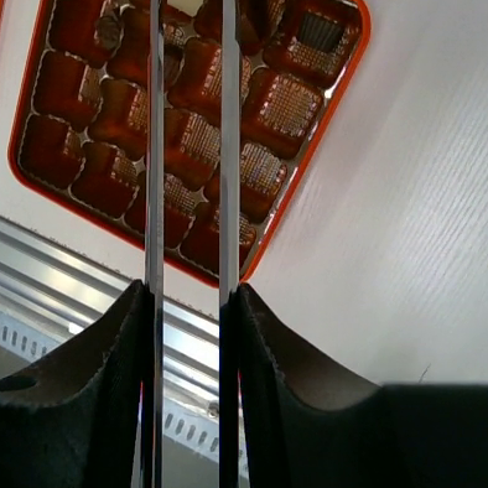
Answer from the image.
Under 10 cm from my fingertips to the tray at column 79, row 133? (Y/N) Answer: N
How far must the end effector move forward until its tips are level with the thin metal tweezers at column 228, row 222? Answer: 1.7 cm
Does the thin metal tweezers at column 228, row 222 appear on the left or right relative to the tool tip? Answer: right
